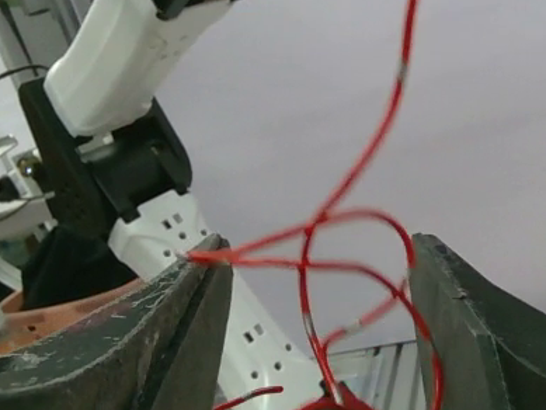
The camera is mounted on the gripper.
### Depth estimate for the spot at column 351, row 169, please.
717 mm.

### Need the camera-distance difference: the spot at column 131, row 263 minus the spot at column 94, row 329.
378 mm.

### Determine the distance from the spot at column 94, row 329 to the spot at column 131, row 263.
387 mm.

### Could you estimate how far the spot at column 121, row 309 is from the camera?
99 mm.

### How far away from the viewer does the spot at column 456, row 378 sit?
98 mm.

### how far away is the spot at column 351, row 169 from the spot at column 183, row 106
224 mm.

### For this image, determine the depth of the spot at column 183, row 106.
763 mm.

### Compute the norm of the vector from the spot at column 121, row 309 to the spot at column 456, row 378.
55 mm.

